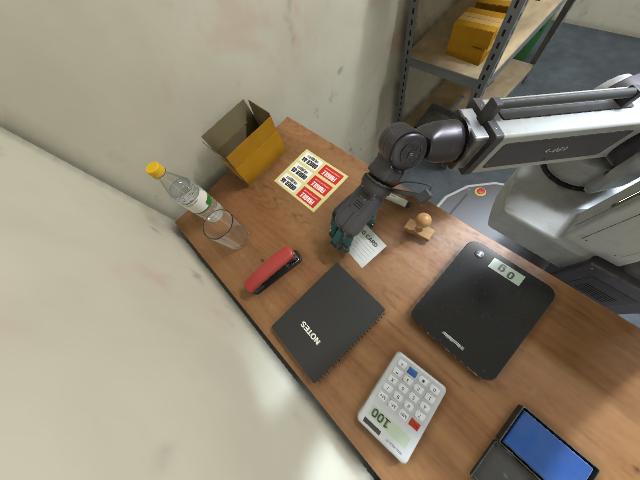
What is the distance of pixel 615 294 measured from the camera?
19.80 inches

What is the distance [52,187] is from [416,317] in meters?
0.687

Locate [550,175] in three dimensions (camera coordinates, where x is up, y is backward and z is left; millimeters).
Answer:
(164, -580, -587)

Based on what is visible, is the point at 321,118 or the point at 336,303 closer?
the point at 336,303

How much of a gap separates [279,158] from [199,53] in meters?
0.299

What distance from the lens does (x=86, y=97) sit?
0.459 m

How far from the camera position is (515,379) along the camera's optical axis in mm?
407

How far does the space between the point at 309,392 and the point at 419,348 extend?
9.90 inches

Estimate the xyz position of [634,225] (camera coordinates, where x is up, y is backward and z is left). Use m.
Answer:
(0.025, -0.400, -0.553)

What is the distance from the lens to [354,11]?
772mm

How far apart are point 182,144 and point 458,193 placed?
116.6 centimetres

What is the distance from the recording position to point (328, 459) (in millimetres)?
353

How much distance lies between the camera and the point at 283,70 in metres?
0.720

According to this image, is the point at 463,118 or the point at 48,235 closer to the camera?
the point at 48,235

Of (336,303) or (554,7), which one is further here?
(554,7)

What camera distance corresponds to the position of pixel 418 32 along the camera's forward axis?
108.3 centimetres

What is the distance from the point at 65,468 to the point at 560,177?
91.3cm

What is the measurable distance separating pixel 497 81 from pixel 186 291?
2083 millimetres

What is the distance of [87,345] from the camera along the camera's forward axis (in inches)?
8.39

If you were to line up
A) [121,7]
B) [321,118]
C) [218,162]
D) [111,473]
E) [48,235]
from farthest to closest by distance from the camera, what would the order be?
[321,118], [218,162], [121,7], [48,235], [111,473]

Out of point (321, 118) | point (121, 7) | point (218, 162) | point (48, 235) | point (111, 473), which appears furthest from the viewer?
point (321, 118)

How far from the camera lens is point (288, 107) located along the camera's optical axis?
32.17 inches

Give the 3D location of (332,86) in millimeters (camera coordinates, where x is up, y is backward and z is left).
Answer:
(610, -905, -50)
